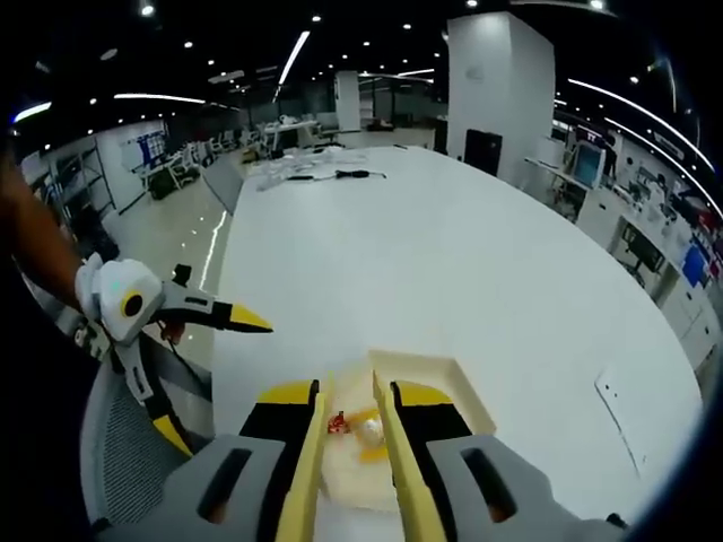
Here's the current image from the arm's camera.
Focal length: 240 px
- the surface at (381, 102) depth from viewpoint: 467 centimetres
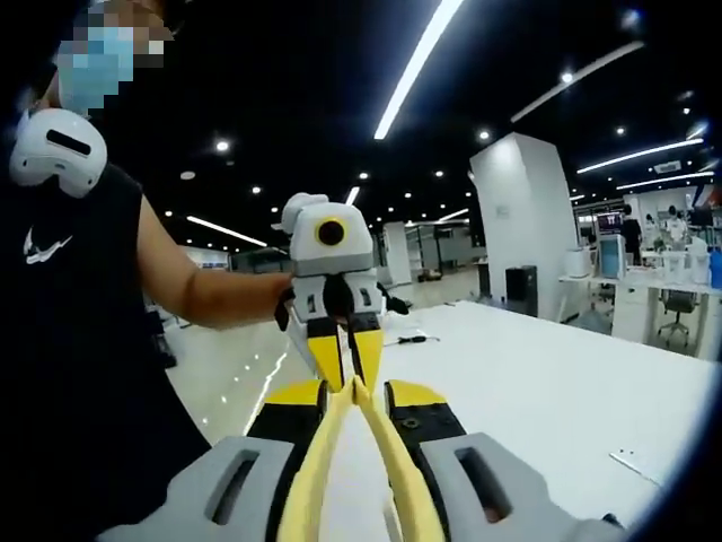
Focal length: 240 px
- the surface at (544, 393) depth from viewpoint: 46 centimetres
